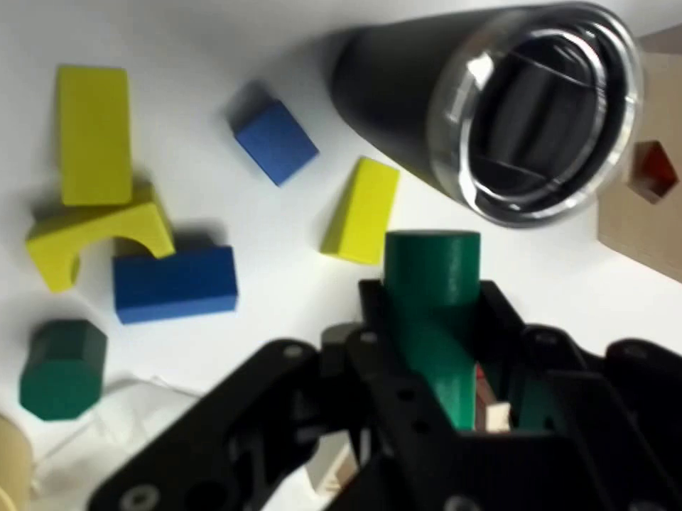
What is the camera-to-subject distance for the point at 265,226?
1.009 ft

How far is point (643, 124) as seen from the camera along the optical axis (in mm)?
361

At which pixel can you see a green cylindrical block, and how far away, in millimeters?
[432, 262], 160 millimeters

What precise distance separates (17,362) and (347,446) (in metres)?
0.20

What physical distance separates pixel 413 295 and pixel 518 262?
9.73 inches

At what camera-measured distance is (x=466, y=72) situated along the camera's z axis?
0.17 metres

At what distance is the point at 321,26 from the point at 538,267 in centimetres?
23.4

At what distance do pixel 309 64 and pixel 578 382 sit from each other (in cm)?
22.7

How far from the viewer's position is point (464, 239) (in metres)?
0.16

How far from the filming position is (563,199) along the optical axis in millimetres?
210

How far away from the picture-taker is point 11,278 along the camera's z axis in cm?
27.5

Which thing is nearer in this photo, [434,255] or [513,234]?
[434,255]

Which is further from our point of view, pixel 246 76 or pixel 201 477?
pixel 246 76

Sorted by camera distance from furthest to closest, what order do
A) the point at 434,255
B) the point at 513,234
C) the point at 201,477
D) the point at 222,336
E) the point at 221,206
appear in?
the point at 513,234 > the point at 222,336 > the point at 221,206 > the point at 434,255 > the point at 201,477

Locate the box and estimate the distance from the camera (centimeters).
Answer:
[337, 461], 31.3 centimeters

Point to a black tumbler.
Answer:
(404, 78)

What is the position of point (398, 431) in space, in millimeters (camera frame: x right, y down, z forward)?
(10, 30, 87)

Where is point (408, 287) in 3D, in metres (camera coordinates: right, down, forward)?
(0.021, 0.010, 0.161)

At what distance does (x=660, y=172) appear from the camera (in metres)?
0.36

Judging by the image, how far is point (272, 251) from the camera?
1.035 feet
